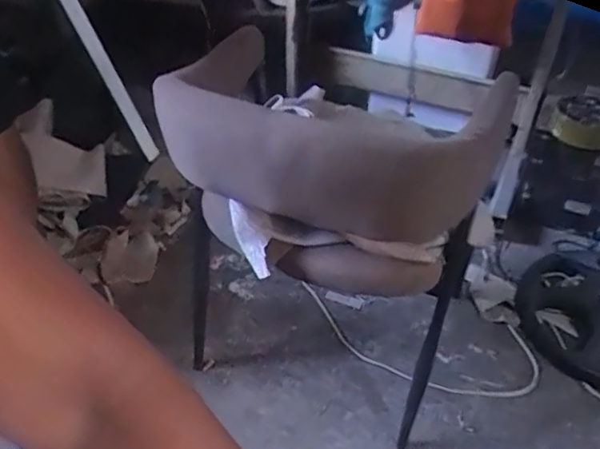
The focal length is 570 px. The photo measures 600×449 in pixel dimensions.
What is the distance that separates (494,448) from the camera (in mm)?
1196

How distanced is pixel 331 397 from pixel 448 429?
0.866 ft

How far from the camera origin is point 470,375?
4.383 feet

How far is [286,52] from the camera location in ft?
7.148

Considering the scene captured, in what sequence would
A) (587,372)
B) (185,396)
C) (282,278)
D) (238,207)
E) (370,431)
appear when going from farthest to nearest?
(282,278) → (587,372) → (370,431) → (238,207) → (185,396)

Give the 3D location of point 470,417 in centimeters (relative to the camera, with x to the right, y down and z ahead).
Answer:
(38.0, 43.0, 127.3)

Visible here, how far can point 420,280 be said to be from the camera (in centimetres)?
94.8

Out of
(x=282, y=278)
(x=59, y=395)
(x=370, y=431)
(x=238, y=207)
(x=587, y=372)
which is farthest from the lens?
(x=282, y=278)

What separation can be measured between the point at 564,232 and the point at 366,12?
0.874 metres

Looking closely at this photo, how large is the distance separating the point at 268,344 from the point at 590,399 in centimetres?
75.5

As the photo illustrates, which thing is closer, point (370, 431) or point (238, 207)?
point (238, 207)

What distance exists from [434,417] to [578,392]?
34.0 cm

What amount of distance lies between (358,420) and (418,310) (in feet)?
1.113

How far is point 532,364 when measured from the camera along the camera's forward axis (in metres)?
1.349

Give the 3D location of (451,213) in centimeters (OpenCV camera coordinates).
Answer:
(19.8, -1.4, 74.8)

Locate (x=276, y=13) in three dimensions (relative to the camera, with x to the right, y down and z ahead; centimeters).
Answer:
(-9.2, -82.6, 223.8)

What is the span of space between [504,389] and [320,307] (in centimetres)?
49.3

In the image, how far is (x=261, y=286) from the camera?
5.190 ft

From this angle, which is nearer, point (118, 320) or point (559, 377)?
point (118, 320)

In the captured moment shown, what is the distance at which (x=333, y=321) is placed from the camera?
1479 millimetres

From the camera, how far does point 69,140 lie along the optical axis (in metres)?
1.871

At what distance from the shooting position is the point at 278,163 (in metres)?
0.747

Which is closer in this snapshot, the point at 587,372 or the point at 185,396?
the point at 185,396
